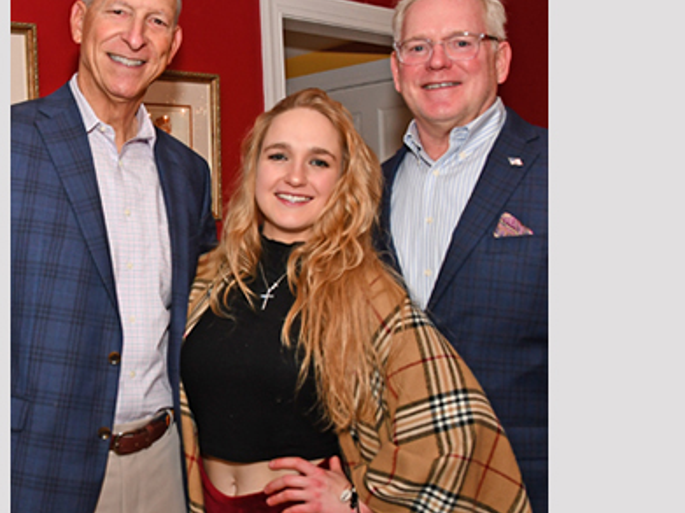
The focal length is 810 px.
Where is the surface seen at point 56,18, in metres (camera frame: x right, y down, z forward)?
(-0.79, -0.66, 2.24)

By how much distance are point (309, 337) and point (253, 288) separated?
0.20 meters

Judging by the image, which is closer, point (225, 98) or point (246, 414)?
point (246, 414)

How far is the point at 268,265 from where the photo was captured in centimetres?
186

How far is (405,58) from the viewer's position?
2047mm

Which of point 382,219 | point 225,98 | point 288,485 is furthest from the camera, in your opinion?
point 225,98

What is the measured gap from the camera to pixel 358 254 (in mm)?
1801

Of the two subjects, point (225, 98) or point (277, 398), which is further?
point (225, 98)

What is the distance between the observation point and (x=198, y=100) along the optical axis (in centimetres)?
270

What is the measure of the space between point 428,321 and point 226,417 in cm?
49

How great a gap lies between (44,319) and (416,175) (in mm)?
974

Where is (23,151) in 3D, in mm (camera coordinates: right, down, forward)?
(-677, -224, 1689)

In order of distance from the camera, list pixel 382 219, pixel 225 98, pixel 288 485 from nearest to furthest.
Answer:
pixel 288 485
pixel 382 219
pixel 225 98

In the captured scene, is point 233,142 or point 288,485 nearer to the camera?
point 288,485

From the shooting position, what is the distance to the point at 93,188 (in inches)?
67.7

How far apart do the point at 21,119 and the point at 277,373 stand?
2.58ft

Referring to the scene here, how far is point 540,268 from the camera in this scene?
1833 millimetres

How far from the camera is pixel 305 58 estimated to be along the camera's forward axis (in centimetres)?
535

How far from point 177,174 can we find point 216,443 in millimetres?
663

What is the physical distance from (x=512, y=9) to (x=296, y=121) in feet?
5.12

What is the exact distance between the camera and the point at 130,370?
5.78 ft

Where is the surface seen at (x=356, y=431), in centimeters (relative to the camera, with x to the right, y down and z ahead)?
(3, 38, 176)

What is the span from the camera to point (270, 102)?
2.81 metres
